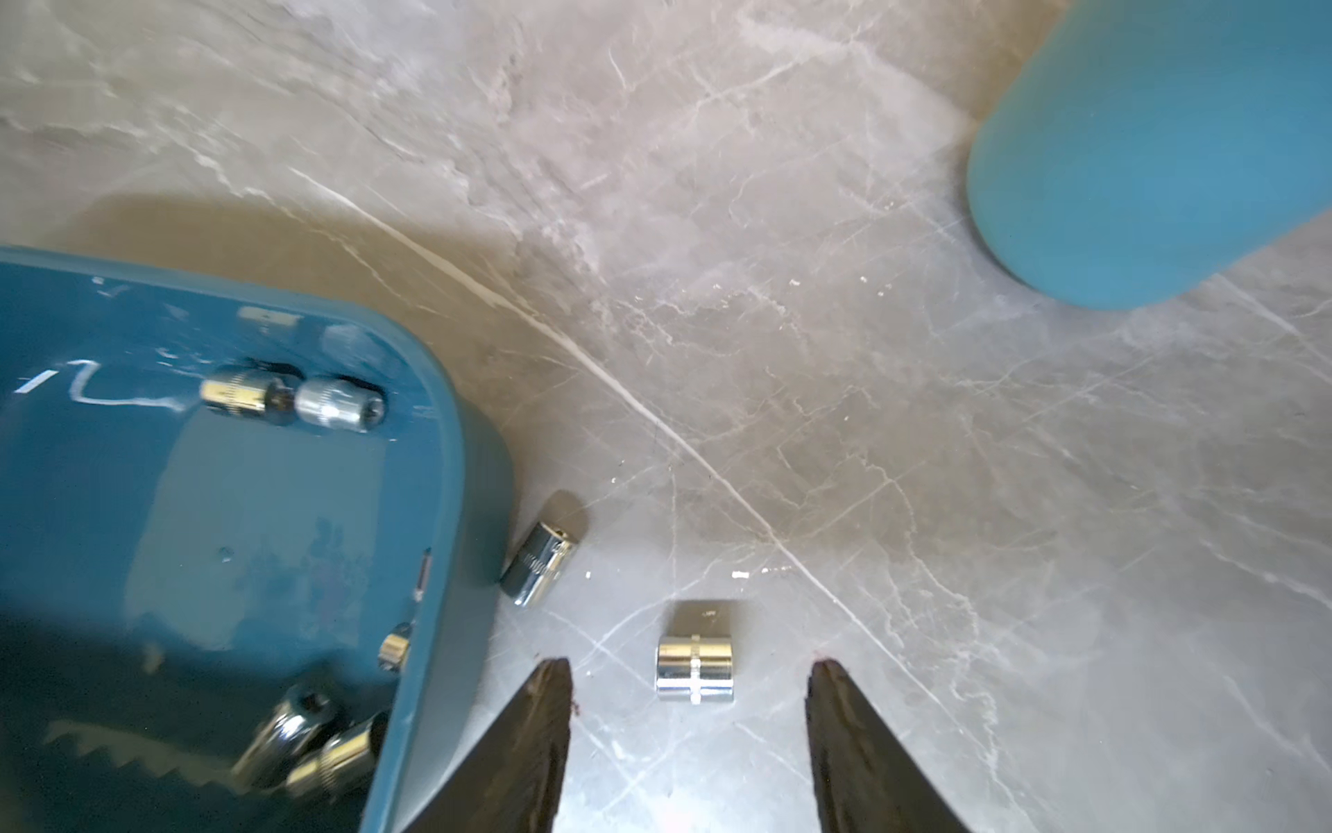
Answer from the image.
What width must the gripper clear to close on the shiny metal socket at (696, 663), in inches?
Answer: My estimate is 1.0 inches.
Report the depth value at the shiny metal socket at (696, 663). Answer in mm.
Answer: That's 159 millimetres.
